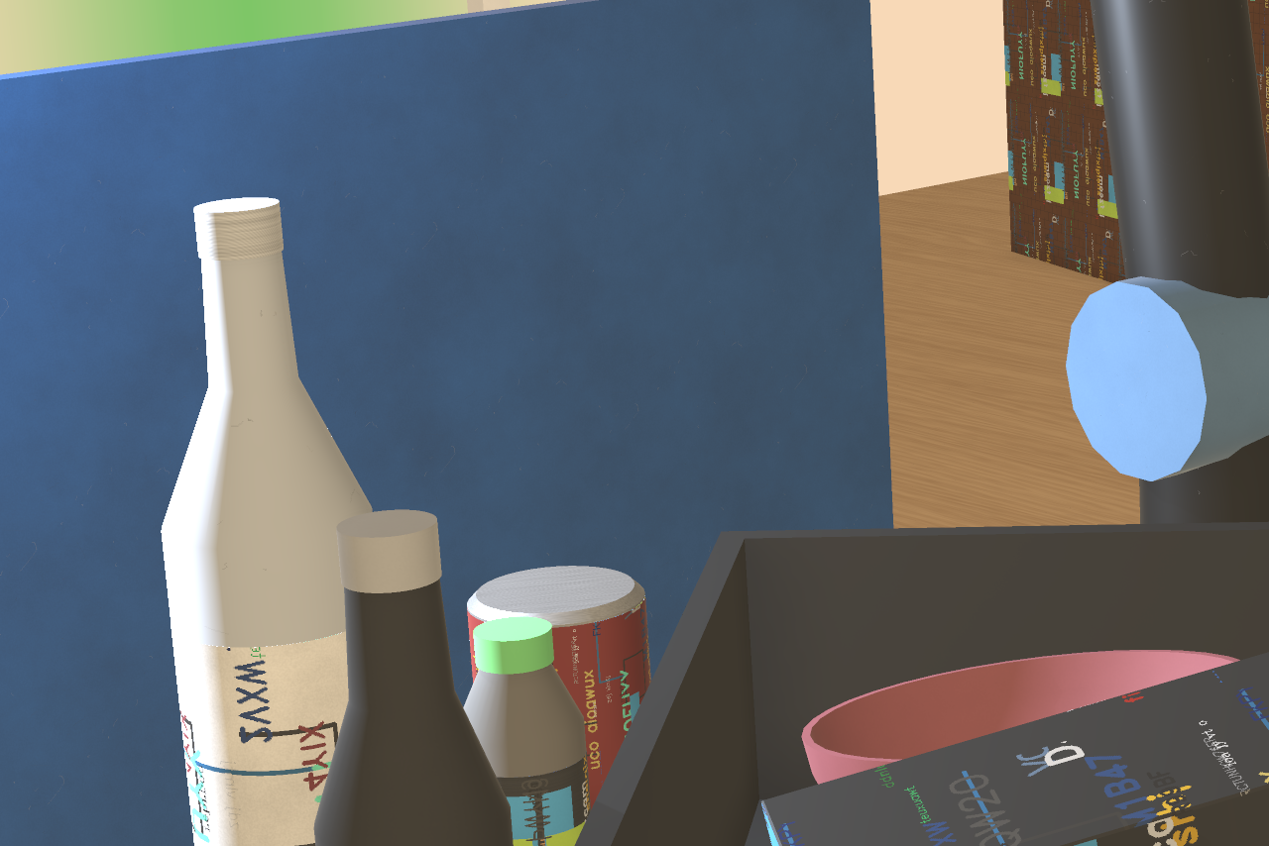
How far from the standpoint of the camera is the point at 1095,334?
1255mm

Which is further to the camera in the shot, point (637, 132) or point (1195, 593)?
point (637, 132)

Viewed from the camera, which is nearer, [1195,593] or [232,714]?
[232,714]

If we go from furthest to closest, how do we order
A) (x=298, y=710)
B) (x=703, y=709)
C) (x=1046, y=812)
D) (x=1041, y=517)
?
(x=1041, y=517) → (x=703, y=709) → (x=298, y=710) → (x=1046, y=812)

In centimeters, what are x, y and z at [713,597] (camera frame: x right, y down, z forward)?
(3.1, 6.9, 114.8)

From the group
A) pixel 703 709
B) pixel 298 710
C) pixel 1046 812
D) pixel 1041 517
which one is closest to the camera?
pixel 1046 812

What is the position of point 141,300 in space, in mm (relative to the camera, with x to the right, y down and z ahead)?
(-243, -60, 1437)

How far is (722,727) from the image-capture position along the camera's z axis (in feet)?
3.770

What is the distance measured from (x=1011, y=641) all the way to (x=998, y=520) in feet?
9.790

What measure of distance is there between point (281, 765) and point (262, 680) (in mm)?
32

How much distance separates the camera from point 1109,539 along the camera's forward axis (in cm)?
120.2

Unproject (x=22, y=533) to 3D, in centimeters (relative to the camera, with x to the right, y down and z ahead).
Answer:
(-29.8, 5.4, 141.9)

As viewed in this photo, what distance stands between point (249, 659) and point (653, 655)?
65.3 cm

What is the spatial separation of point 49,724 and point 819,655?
0.426 metres

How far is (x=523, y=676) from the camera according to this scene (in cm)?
110.0

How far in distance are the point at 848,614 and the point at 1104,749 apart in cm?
34.8

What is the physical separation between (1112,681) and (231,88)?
586mm

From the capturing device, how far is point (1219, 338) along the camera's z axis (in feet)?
3.975

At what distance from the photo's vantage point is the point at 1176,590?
47.36 inches

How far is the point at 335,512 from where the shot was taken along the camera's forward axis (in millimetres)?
1030

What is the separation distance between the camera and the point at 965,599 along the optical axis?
1218 millimetres

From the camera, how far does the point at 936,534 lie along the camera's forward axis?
3.985ft

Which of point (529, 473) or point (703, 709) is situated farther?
point (529, 473)
